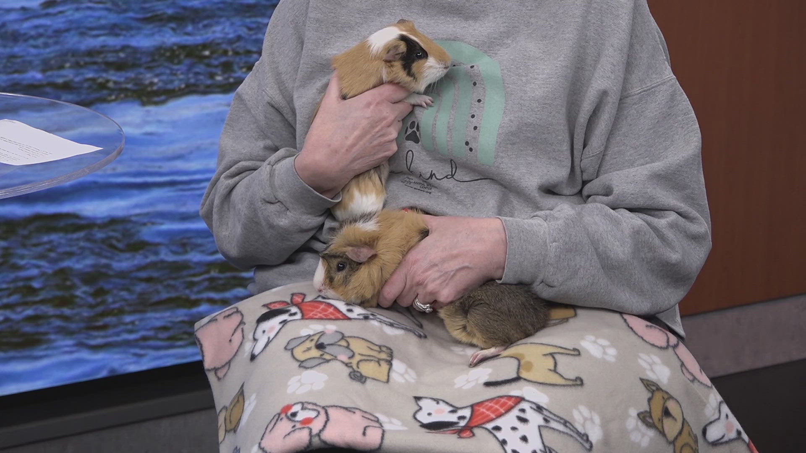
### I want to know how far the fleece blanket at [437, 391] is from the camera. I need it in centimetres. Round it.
Around 97 centimeters.

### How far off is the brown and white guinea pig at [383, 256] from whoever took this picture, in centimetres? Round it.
Around 109 centimeters.

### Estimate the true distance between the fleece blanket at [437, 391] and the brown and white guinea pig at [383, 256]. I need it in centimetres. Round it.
Around 17 centimeters.

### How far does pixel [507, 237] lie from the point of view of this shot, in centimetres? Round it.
Around 105 centimeters.

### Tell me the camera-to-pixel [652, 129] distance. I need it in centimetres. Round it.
Around 110 centimeters.

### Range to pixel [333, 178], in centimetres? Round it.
Around 110 centimeters.

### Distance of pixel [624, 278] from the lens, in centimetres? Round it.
Around 107 centimeters.

